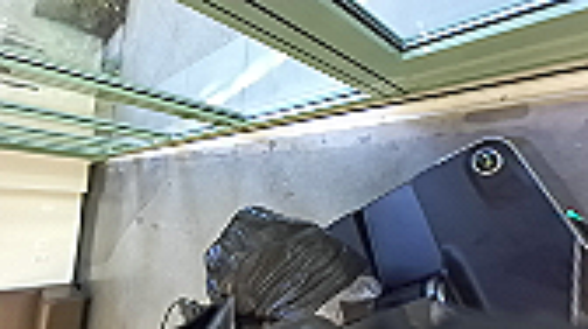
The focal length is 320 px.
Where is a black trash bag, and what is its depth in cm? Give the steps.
Pixel: (281, 267)
Endpoints: (220, 232), (321, 302)
Apparent span = sqrt((321 - 220)**2 + (302 - 232)**2) = 123 px
Actual span ~ 25.8 cm
Depth = focal length * actual span / apparent span = 320 * 25.8 / 123 = 67.1 cm
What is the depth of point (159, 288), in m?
2.32
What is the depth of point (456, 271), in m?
0.69
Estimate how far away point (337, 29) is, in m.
0.70
